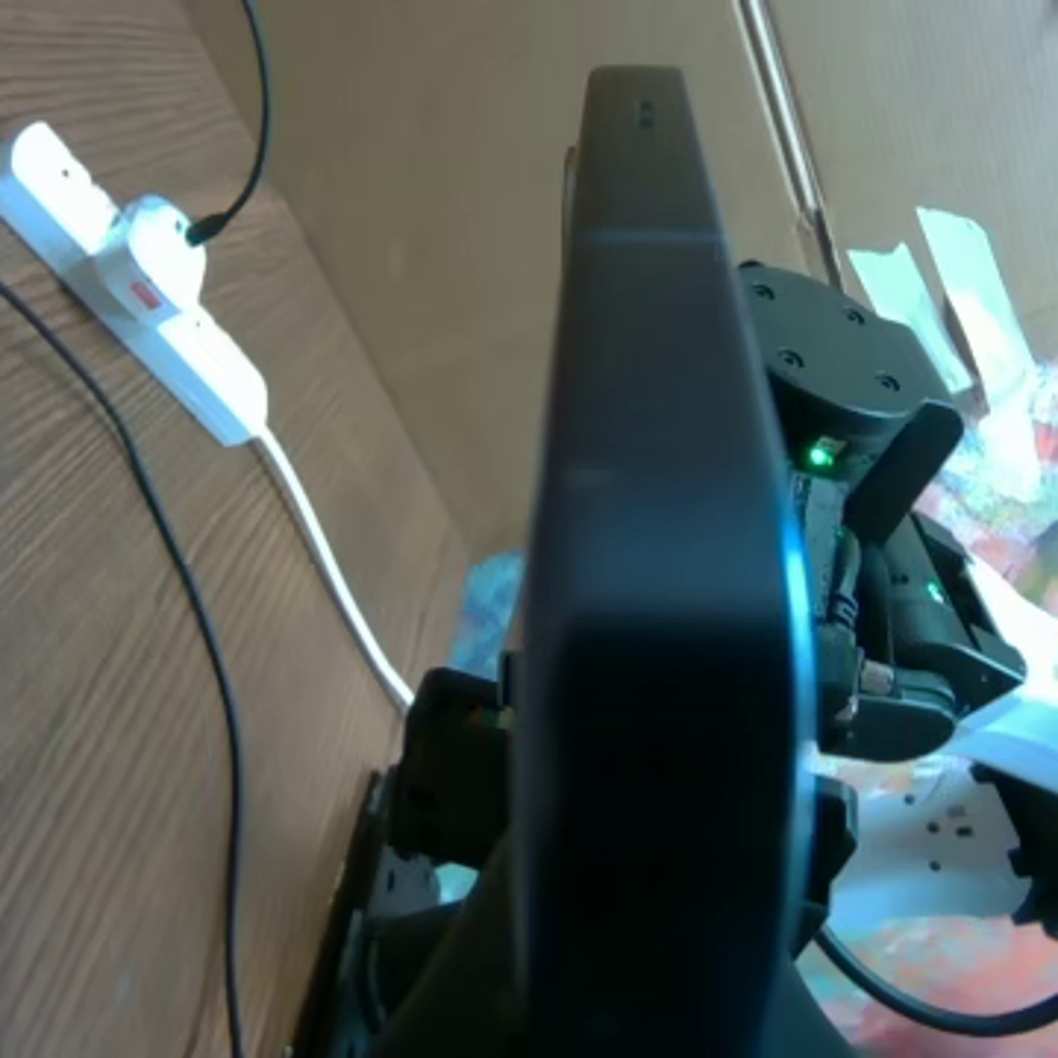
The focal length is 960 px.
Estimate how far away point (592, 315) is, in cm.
7.2
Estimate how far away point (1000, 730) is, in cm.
32.1
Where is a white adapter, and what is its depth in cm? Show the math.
Pixel: (116, 251)
Endpoints: (15, 138), (265, 395)
Size in pixels = sqrt((265 - 15)^2 + (395 - 138)^2) = 359 px
Real size ≈ 19.8 cm
Depth = focal length * real size / size in pixels = 960 * 19.8 / 359 = 52.9 cm
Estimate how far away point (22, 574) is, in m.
0.406
